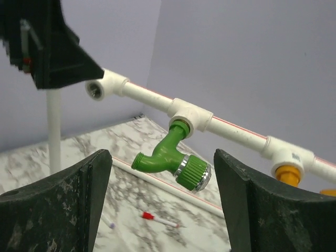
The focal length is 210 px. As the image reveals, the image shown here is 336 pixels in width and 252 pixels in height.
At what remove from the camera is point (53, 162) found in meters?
0.519

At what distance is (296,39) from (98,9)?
591 mm

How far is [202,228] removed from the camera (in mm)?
589

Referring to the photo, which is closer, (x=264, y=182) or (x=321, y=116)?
(x=264, y=182)

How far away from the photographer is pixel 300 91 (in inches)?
22.08

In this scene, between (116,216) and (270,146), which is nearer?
(270,146)

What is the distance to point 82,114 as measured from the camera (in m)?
0.825

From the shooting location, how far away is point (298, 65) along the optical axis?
54.7 cm

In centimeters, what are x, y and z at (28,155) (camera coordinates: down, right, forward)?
(9.2, -45.0, 64.8)

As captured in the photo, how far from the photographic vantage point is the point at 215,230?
59.5cm

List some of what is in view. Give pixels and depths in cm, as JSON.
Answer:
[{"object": "glossy green faucet", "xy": [168, 157], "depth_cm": 22.9}, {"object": "red-capped pen", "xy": [157, 219], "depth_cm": 57.7}]

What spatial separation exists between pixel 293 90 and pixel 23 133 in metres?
0.864

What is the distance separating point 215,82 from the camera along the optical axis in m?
0.740

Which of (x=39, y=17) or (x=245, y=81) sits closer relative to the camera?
(x=39, y=17)

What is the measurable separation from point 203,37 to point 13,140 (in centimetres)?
74.0

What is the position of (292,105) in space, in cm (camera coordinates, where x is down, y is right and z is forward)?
(-6.2, 35.2, 58.6)

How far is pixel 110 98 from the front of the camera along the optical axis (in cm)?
88.7

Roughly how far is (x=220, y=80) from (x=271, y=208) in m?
0.703
